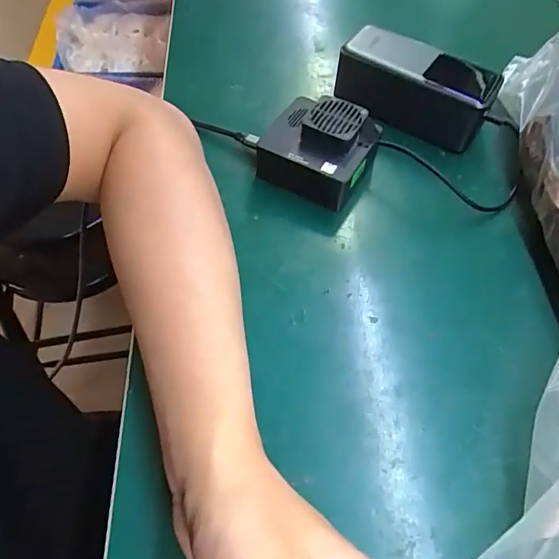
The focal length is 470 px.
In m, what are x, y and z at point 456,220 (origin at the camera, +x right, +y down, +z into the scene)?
(0.142, -0.048, 0.375)

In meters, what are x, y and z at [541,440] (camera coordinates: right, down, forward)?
(0.141, 0.086, 0.251)

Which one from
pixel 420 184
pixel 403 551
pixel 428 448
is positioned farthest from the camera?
pixel 420 184

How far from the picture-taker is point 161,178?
0.267 meters

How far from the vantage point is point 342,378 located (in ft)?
0.940

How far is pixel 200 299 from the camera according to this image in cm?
23.6

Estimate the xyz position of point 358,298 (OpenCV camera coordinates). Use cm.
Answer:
(5.4, 1.3, 31.9)

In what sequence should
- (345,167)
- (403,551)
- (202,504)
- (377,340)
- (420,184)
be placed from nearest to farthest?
1. (202,504)
2. (403,551)
3. (377,340)
4. (345,167)
5. (420,184)

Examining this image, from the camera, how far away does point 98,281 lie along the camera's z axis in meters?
0.780

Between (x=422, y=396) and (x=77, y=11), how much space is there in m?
1.655

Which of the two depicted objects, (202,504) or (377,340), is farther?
(377,340)

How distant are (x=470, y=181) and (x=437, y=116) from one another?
6.1cm

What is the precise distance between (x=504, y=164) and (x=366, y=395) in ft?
0.772

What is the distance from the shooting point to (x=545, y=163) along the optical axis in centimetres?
34.8

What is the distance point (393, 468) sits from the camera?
260 millimetres

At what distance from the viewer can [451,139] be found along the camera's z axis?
1.308 feet

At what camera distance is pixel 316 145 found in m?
0.358

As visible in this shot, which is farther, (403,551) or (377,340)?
(377,340)

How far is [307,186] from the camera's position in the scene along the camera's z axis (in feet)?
1.177

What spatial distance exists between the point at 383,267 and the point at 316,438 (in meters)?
0.135

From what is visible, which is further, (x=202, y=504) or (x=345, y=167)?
(x=345, y=167)

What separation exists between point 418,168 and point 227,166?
0.163 m

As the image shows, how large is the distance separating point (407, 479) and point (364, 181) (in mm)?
222
